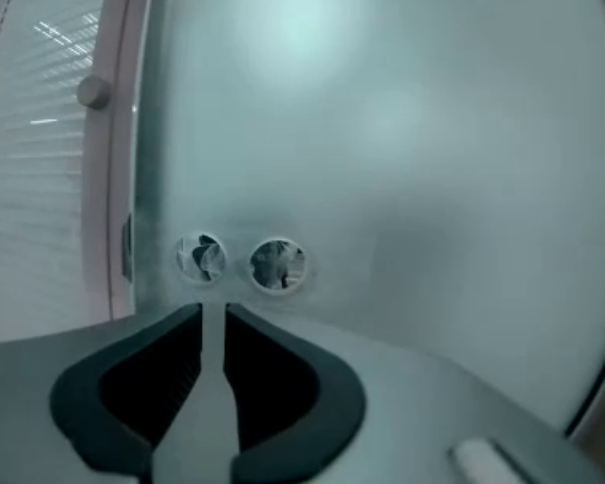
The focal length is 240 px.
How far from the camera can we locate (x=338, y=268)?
208 millimetres

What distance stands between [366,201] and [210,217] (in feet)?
0.419

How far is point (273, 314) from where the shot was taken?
207 mm

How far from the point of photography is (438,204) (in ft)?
0.680

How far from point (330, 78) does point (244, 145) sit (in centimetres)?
9.1

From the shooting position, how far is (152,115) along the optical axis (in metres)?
0.160

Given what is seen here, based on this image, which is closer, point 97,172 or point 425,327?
point 97,172

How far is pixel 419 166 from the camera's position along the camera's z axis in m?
0.198

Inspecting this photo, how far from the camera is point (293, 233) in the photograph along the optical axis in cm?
19.8

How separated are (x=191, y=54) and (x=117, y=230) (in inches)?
6.81

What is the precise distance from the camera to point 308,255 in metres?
0.203

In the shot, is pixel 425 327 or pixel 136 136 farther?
pixel 425 327

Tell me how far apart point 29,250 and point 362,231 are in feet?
1.131

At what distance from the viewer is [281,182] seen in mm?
188

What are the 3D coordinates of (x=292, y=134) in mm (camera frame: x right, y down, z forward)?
(-5, -84, 180)

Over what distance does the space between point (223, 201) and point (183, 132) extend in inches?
2.74

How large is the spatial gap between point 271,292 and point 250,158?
0.111 meters

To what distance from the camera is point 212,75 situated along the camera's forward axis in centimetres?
16.0

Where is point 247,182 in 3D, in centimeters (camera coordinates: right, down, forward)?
(-4.3, -4.7, 18.5)

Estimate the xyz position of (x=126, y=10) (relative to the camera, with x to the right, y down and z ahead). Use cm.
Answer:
(-14.6, -21.2, 11.3)
